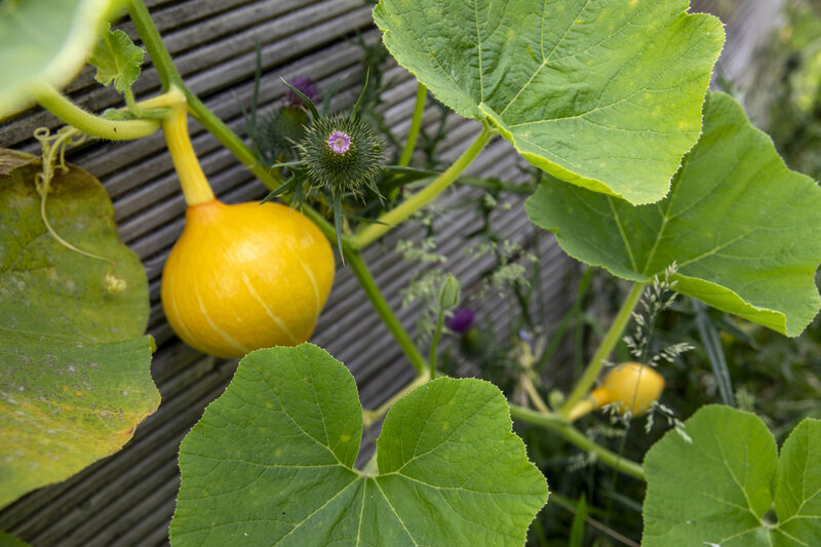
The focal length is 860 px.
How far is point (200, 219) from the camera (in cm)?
51.1
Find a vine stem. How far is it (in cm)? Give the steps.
Location: (577, 439)
Opposite edges: (511, 404), (646, 479)
Apparent size = √((646 − 511)² + (479 − 404)²) = 154 px
True size ≈ 11.5 cm
Distance from the camera = focal length × true size ÷ apparent size = 860 × 11.5 ÷ 154 = 64.2 cm
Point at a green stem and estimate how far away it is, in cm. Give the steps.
Location: (421, 195)
Opposite edges: (355, 247), (491, 135)
Apparent size = √((491 − 355)² + (247 − 135)²) = 176 px
True size ≈ 10.8 cm
Distance from the camera = focal length × true size ÷ apparent size = 860 × 10.8 ÷ 176 = 52.8 cm
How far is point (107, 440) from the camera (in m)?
0.43
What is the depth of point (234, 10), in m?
0.57
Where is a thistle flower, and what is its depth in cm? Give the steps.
Location: (333, 156)
Opposite edges: (312, 82), (341, 252)
Apparent size = √((341 − 312)² + (252 − 82)²) = 172 px
True size ≈ 10.1 cm
Distance from the camera = focal length × true size ÷ apparent size = 860 × 10.1 ÷ 172 = 50.5 cm
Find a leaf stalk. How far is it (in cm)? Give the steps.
Location: (603, 349)
Opposite edges: (564, 416), (643, 282)
Apparent size = √((643 − 564)² + (416 − 282)²) = 156 px
True size ≈ 11.0 cm
Distance from the camera = focal length × true size ÷ apparent size = 860 × 11.0 ÷ 156 = 60.6 cm
